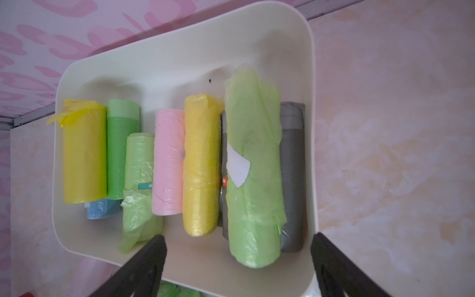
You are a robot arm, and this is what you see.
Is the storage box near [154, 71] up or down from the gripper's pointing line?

Up.

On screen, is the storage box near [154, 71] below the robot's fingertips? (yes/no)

No.

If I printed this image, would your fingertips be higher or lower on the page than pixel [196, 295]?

Higher.

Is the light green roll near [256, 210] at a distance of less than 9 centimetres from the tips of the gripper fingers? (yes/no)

Yes.

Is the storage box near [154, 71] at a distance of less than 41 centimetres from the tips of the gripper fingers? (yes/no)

Yes.

